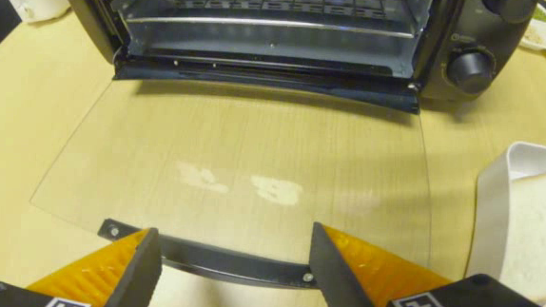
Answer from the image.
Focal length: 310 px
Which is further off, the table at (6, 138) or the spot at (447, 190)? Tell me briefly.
The table at (6, 138) is more distant.
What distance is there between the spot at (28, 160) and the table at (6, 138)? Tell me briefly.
They're about 72 mm apart.
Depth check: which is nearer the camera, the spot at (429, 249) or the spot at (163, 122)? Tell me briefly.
the spot at (429, 249)
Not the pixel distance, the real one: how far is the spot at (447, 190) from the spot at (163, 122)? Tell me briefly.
approx 263 mm
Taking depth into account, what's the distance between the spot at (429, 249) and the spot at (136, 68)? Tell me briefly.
approx 310 mm
